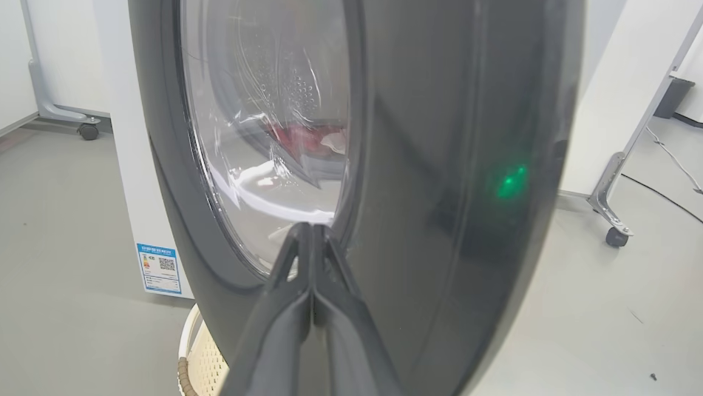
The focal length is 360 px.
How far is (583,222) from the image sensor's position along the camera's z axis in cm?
121.5

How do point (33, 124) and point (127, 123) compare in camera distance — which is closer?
point (127, 123)

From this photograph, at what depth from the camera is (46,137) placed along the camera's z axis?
1.071m

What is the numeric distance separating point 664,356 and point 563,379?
27.7 centimetres

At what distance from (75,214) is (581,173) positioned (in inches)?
56.03

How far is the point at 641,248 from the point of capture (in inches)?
44.52

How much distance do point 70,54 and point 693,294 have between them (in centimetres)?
184.5

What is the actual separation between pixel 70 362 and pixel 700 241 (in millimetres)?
1745

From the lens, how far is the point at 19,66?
0.923 meters

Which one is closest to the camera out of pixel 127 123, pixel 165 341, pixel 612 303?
pixel 127 123

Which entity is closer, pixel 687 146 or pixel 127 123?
pixel 127 123

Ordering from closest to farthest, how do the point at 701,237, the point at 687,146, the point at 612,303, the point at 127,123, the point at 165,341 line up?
the point at 127,123, the point at 165,341, the point at 612,303, the point at 701,237, the point at 687,146

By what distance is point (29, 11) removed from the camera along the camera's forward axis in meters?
0.911

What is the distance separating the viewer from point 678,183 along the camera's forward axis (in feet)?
5.526

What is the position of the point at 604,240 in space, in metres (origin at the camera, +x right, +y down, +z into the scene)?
(0.761, 0.128, 1.138)

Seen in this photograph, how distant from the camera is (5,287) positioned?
0.589 m

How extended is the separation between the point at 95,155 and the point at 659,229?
1.847 meters

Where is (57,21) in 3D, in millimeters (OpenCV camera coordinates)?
(-831, -502, 928)

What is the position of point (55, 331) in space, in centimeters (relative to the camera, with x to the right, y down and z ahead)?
(-48.8, 22.1, 54.2)

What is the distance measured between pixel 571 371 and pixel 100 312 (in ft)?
2.812

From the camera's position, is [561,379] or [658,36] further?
[658,36]

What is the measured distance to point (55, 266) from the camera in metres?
0.653

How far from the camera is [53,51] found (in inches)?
38.39
